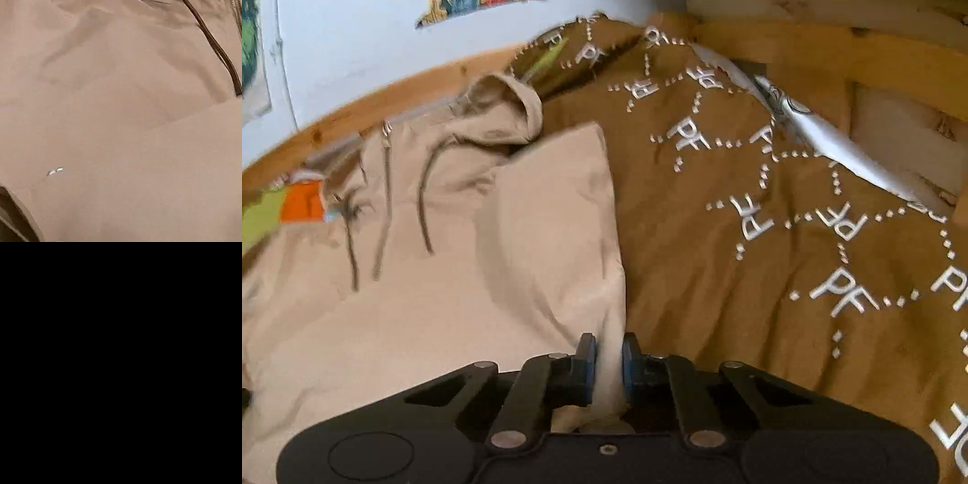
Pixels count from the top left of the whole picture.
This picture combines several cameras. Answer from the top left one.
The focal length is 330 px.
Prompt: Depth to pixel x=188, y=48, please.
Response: Depth: 28.0cm.

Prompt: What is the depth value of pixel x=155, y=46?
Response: Looks like 27.6cm.

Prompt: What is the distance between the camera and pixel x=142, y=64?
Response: Roughly 25.8cm.

